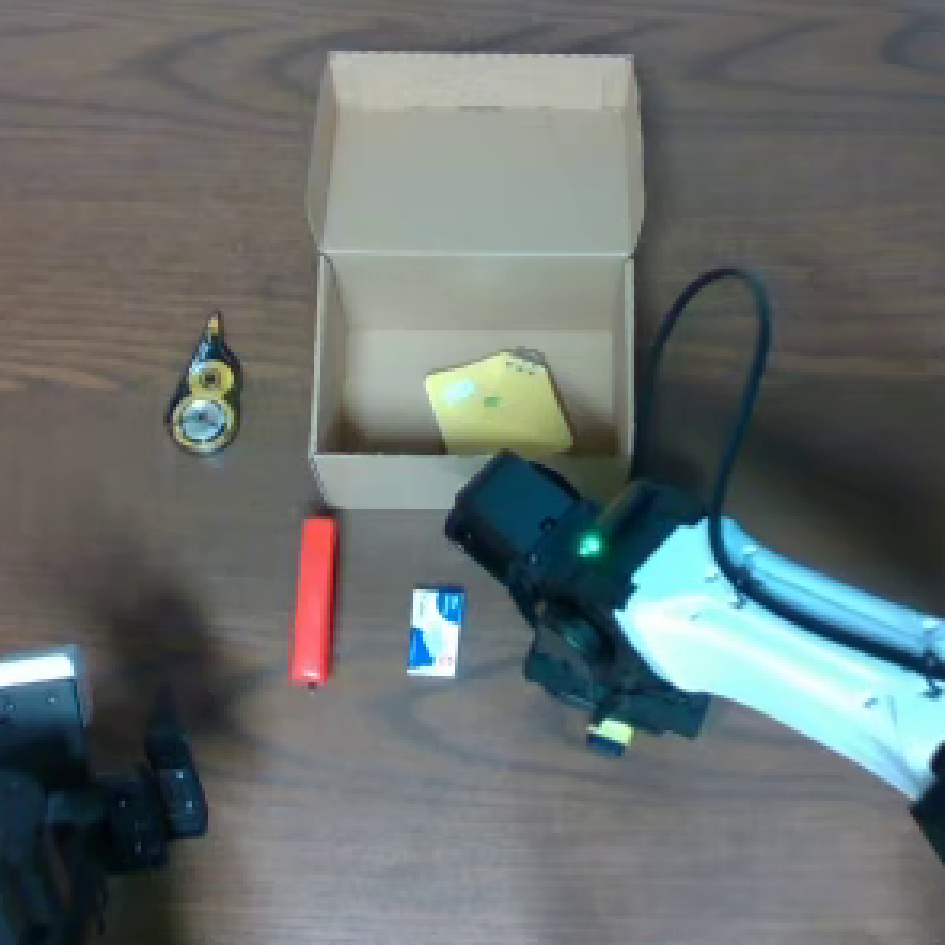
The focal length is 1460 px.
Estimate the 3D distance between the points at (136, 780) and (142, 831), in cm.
3.5
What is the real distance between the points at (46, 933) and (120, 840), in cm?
11.3
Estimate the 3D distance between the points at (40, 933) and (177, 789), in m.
0.136
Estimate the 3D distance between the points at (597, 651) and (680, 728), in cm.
17.4
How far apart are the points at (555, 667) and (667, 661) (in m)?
0.205
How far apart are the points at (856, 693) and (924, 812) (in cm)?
6.2
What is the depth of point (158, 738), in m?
0.743
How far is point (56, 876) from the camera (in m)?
0.627
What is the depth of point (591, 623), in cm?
63.1
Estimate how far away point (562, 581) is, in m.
0.634
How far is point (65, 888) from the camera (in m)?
0.637
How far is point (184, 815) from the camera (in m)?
0.763
